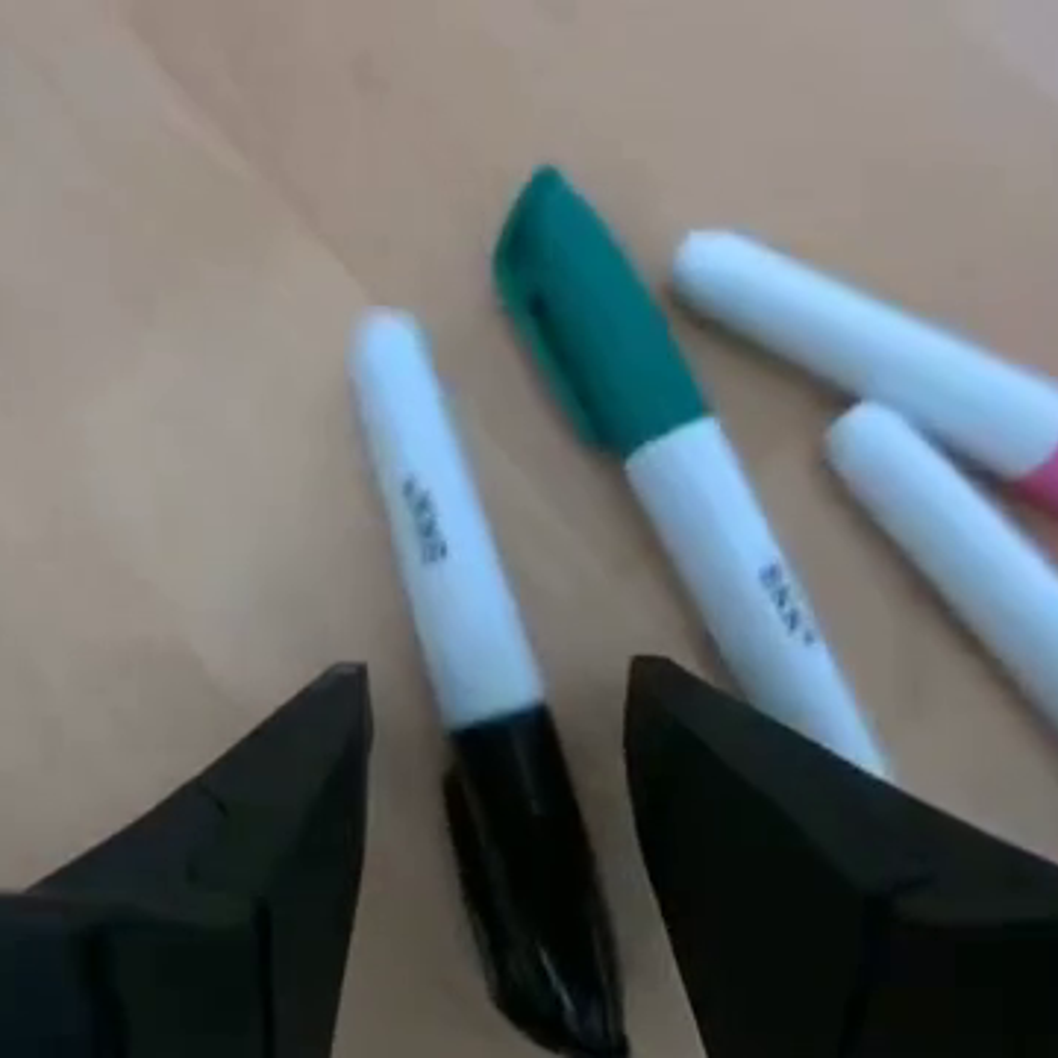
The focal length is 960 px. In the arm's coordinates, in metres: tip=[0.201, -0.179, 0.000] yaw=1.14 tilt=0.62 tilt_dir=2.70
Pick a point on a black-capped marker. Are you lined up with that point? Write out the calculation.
Black-capped marker: at (462, 662)
Where the gripper would land if it went straight down: (487, 694)
Offset right in the picture ≈ -0.003 m
Offset up in the picture ≈ 0.003 m
Picture right, in the arm's axes = (cos(yaw), sin(yaw)) = (cos(1.14), sin(1.14)) = (0.418, 0.909)
Picture up, in the arm's axes = (-sin(yaw), cos(yaw)) = (-0.909, 0.418)
Move = offset right × picture right + offset up × picture up = -0.003 × (0.418, 0.909) + 0.003 × (-0.909, 0.418) = (-0.004, -0.001) m
Target = tip + move = (0.201, -0.179) + (-0.004, -0.001) = (0.197, -0.180) m
Length of the move = √((-0.004)² + (-0.001)²) = 0.004 m
Lined up (within 0.02 m)? 0.004 < 0.02, so yes
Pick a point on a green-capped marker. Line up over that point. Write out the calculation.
Green-capped marker: at (671, 442)
Where the gripper would land if it went straight down: (487, 694)
Offset right in the picture ≈ 0.023 m
Offset up in the picture ≈ 0.029 m
Picture right, in the arm's axes = (cos(yaw), sin(yaw)) = (cos(1.14), sin(1.14)) = (0.418, 0.909)
Picture up, in the arm's axes = (-sin(yaw), cos(yaw)) = (-0.909, 0.418)
Move = offset right × picture right + offset up × picture up = 0.023 × (0.418, 0.909) + 0.029 × (-0.909, 0.418) = (-0.017, 0.033) m
Target = tip + move = (0.201, -0.179) + (-0.017, 0.033) = (0.184, -0.146) m
Length of the move = √((-0.017)² + 0.033²) = 0.037 m
Lined up before the move (within 0.02 m)? 0.037 ≥ 0.02, so no
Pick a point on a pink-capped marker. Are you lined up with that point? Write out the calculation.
Pink-capped marker: at (980, 412)
Where the gripper would land if it went straight down: (487, 694)
Offset right in the picture ≈ 0.064 m
Offset up in the picture ≈ 0.035 m
Picture right, in the arm's axes = (cos(yaw), sin(yaw)) = (cos(1.14), sin(1.14)) = (0.418, 0.909)
Picture up, in the arm's axes = (-sin(yaw), cos(yaw)) = (-0.909, 0.418)
Move = offset right × picture right + offset up × picture up = 0.064 × (0.418, 0.909) + 0.035 × (-0.909, 0.418) = (-0.005, 0.073) m
Target = tip + move = (0.201, -0.179) + (-0.005, 0.073) = (0.196, -0.106) m
Length of the move = √((-0.005)² + 0.073²) = 0.073 m
Lined up (within 0.02 m)? 0.073 ≥ 0.02, so no
